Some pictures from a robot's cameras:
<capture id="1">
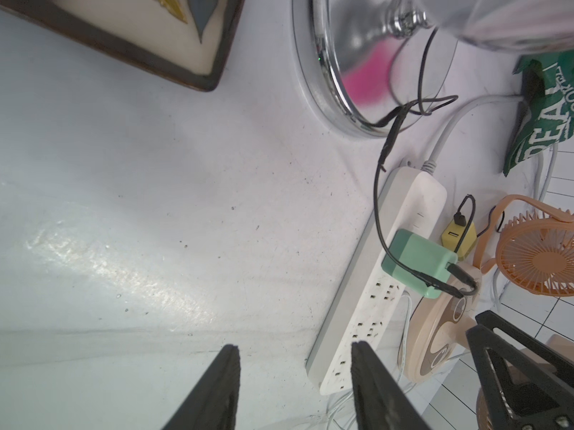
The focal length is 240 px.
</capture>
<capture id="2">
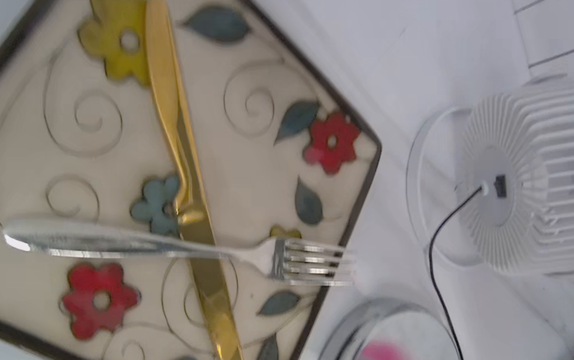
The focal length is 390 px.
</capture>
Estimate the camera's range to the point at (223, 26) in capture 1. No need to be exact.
107mm.
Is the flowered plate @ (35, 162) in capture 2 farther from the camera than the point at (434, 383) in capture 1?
No.
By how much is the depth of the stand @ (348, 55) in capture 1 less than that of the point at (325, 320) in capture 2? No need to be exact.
145mm.
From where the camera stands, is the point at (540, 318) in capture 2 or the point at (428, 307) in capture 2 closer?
The point at (428, 307) in capture 2.
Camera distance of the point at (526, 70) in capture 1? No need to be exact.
320mm.
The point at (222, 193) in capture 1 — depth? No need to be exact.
152mm.
